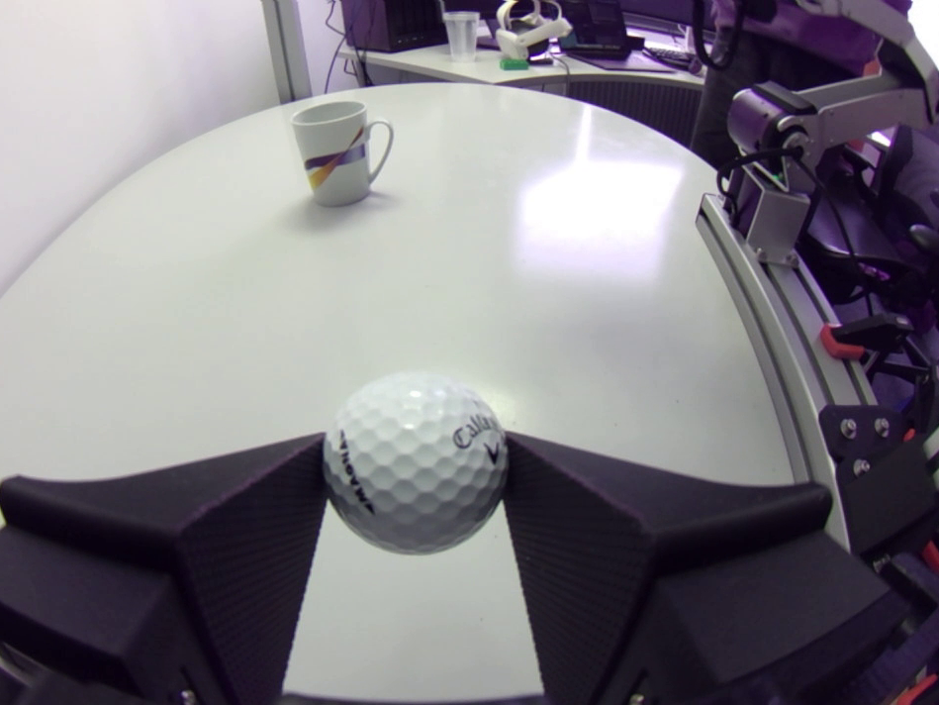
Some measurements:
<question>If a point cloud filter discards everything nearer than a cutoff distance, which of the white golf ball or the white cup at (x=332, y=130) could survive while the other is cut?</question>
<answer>the white cup</answer>
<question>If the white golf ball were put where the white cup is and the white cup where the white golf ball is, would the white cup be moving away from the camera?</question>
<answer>no</answer>
